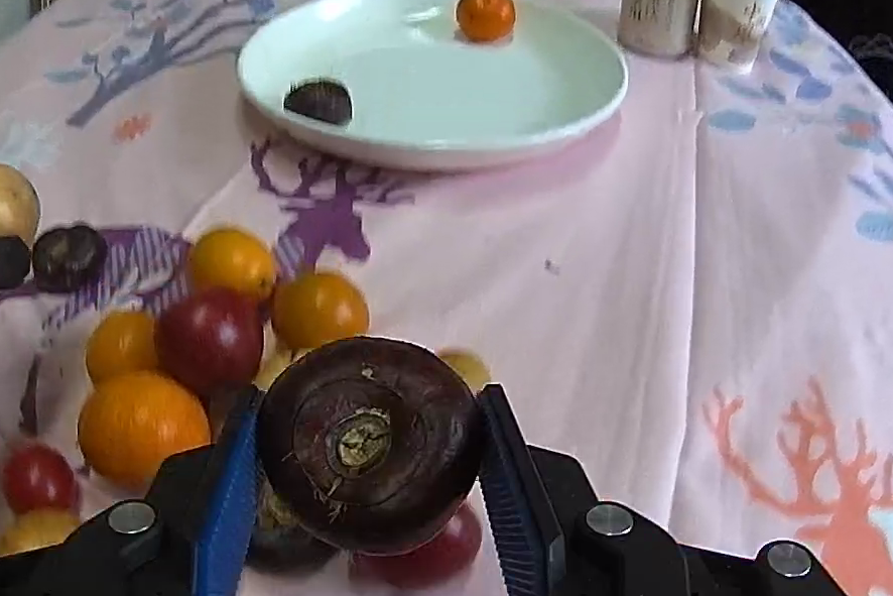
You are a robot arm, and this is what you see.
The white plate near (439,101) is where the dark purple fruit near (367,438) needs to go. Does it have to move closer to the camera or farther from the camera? Farther.
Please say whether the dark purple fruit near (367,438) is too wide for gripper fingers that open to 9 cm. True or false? False.
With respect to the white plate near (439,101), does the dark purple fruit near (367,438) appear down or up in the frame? Down.
